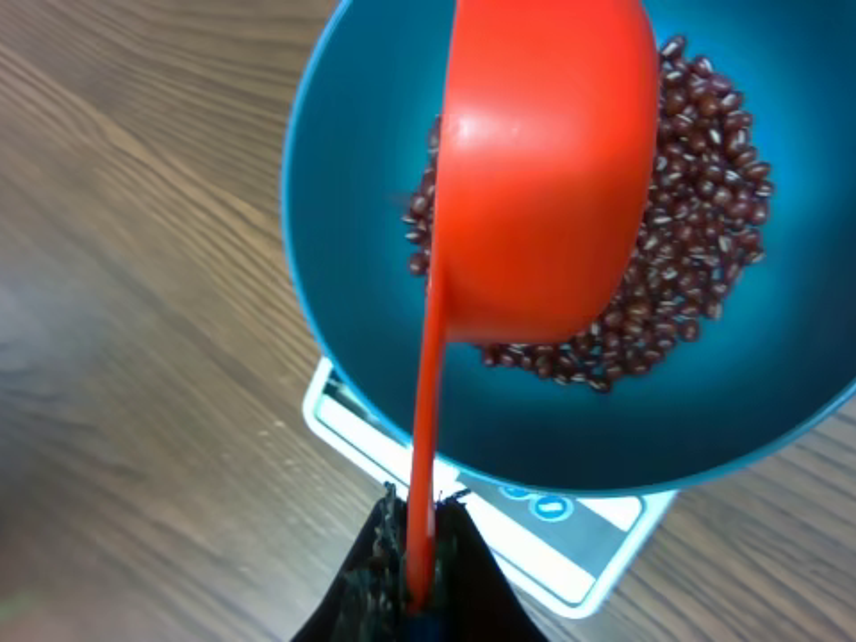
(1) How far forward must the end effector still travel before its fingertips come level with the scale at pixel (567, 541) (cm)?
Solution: 9.5 centimeters
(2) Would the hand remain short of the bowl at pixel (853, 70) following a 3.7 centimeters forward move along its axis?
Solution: yes
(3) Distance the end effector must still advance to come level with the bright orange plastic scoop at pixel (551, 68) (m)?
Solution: 0.027 meters
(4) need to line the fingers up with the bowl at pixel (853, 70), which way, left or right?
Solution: right
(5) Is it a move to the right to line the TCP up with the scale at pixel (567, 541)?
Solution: yes
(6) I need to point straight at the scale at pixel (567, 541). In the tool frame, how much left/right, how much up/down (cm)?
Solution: 5.1 centimeters right, then 9.9 centimeters down
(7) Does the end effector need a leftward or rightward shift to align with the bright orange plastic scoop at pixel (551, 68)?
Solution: right
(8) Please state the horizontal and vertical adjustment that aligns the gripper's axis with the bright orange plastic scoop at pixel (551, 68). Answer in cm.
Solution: 1.8 centimeters right, then 6.9 centimeters up
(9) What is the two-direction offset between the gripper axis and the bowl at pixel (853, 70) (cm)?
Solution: 10.4 centimeters right, then 6.8 centimeters up
